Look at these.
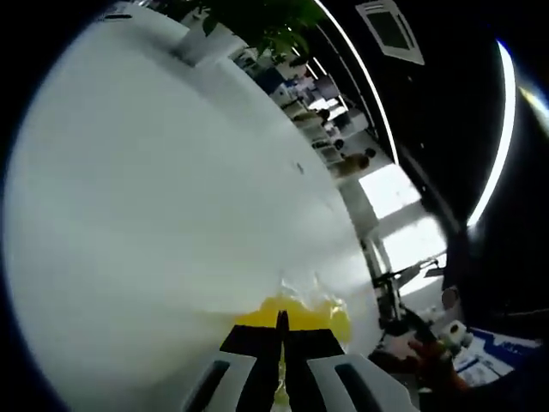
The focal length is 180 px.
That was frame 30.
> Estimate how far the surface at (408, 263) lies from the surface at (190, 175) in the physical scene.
Roughly 4902mm.
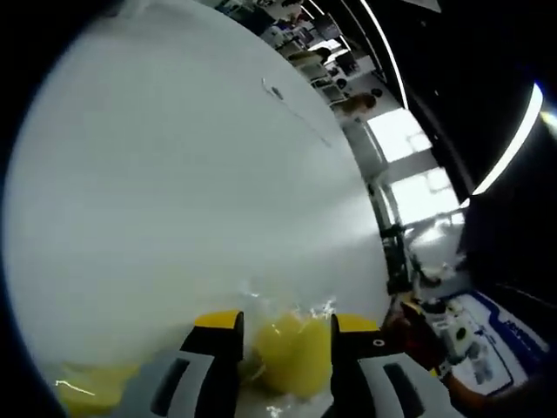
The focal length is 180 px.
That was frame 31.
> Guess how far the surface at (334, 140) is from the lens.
Roughly 631mm.
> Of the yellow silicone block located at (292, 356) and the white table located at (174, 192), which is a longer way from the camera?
The yellow silicone block.
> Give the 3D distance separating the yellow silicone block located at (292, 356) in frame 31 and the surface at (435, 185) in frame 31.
Roughly 4955mm.
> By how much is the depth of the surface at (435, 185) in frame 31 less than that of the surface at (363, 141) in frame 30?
2085mm.
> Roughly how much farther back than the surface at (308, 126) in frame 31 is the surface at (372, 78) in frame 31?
Roughly 3541mm.
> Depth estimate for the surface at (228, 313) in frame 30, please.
Roughly 144mm.
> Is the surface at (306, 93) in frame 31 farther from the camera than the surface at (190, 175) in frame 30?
Yes.
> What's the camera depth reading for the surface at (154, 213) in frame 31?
Roughly 99mm.
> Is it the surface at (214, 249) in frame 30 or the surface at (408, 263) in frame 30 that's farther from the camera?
The surface at (408, 263) in frame 30.
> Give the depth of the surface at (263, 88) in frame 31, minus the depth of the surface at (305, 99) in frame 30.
-2446mm.
